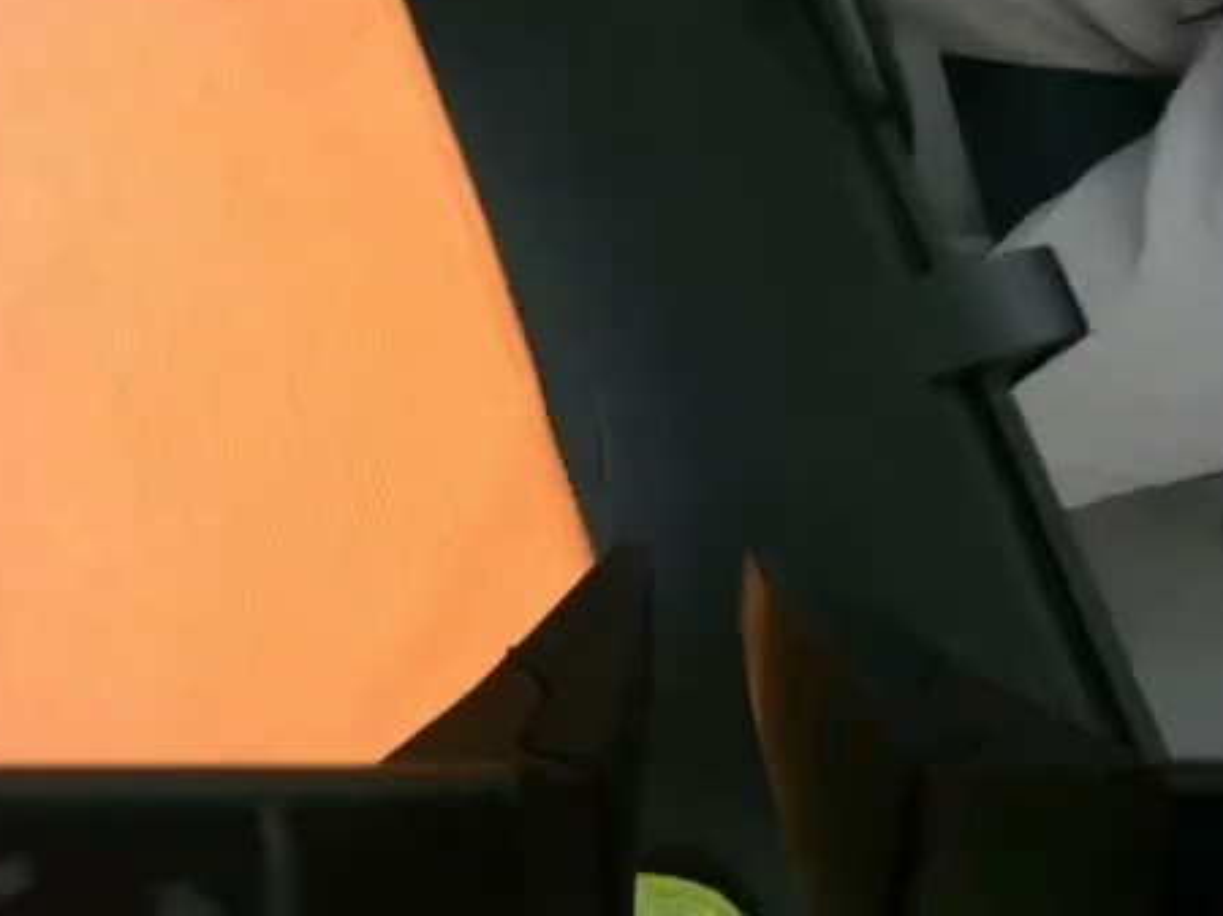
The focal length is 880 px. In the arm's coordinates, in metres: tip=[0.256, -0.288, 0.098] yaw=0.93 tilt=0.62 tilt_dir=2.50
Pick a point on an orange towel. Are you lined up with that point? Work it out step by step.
Orange towel: at (161, 523)
Going straight down, the gripper lands at: (667, 627)
Gap right in the image ~ -0.117 m
Gap up in the image ~ 0.024 m
Image right, in the arm's axes = (cos(yaw), sin(yaw)) = (cos(0.93), sin(0.93)) = (0.598, 0.802)
Image up, in the arm's axes = (-sin(yaw), cos(yaw)) = (-0.802, 0.598)
Move = gap right * image right + gap up * image up = -0.117 * (0.598, 0.802) + 0.024 * (-0.802, 0.598) = (-0.089, -0.079) m
Target = tip + move = (0.256, -0.288) + (-0.089, -0.079) = (0.167, -0.367) m
Length of the move = sqrt((-0.089)**2 + (-0.079)**2) = 0.119 m
Lined up (within 0.02 m)? 0.119 >= 0.02, so no
